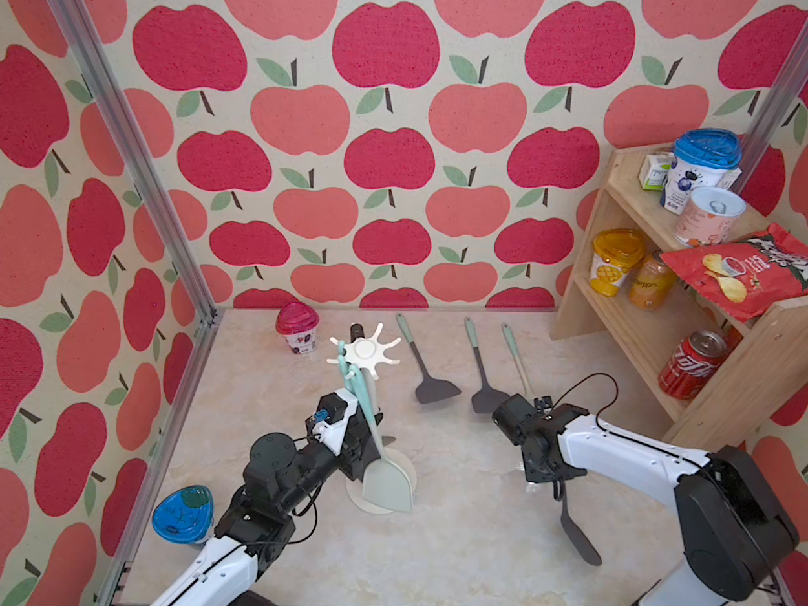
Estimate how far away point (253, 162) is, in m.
0.970
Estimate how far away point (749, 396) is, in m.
0.742
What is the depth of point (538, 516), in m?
0.901
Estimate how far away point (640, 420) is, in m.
1.053
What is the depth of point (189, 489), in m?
0.815
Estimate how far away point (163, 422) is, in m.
1.076
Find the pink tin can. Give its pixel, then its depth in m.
(707, 216), 0.681 m
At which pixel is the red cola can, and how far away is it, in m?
(689, 368), 0.739 m
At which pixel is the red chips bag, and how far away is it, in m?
(741, 280), 0.634 m
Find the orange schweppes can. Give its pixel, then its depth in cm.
(651, 284), 88.4 cm
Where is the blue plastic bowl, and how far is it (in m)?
(184, 515), 0.792 m
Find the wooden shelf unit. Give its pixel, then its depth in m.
(619, 292), 0.963 m
